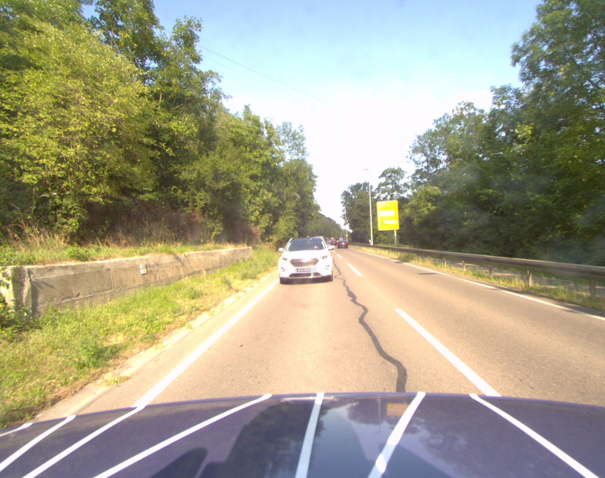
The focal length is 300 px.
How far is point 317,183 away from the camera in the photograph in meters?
59.1

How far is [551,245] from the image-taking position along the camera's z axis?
40.9 feet

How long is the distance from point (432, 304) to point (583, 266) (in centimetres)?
753

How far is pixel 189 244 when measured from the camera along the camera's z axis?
15.5 m

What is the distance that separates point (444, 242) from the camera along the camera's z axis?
25900 millimetres

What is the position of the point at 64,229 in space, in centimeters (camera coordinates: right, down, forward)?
(-639, -24, 853)

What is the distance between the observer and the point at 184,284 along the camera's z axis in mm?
10260

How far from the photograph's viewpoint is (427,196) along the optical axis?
2597 cm

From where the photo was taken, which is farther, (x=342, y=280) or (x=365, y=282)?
(x=342, y=280)

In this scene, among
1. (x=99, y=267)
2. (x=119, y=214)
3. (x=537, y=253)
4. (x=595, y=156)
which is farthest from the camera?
(x=537, y=253)

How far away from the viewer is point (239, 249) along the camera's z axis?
60.7ft

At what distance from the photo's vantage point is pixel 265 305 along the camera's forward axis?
7825 mm

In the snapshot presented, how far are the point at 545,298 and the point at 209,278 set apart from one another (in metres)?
11.1

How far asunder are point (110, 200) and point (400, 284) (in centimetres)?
1003

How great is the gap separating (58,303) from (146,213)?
7606mm

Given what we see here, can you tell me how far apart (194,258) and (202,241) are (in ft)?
20.2

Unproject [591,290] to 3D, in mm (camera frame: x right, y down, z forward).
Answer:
(7083, 1250, 6799)

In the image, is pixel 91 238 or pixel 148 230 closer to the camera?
pixel 91 238

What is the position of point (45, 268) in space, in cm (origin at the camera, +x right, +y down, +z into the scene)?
(-479, 56, 593)

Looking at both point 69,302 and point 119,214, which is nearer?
point 69,302

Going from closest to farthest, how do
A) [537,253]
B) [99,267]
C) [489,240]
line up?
[99,267] < [537,253] < [489,240]

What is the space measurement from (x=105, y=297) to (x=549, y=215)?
15.5 metres

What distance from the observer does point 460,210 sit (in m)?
19.9
